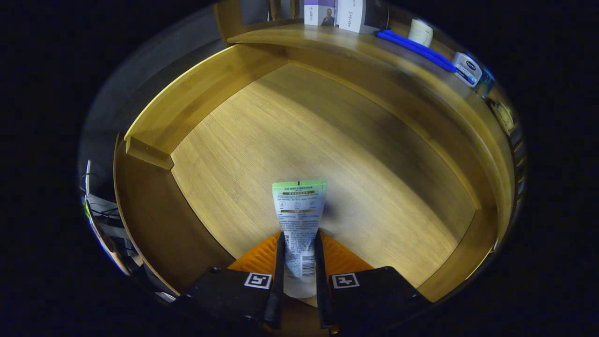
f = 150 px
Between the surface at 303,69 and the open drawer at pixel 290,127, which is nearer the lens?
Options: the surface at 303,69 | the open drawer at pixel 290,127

the open drawer at pixel 290,127

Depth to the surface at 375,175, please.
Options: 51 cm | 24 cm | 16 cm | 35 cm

16 cm

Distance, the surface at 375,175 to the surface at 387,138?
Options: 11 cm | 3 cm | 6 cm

6 cm

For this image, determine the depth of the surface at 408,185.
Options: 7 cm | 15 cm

15 cm

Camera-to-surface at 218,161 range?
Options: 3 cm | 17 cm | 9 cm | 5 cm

17 cm

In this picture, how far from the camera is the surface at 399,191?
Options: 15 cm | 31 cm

15 cm

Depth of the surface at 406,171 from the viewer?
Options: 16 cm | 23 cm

16 cm

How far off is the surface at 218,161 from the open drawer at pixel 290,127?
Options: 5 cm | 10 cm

10 cm

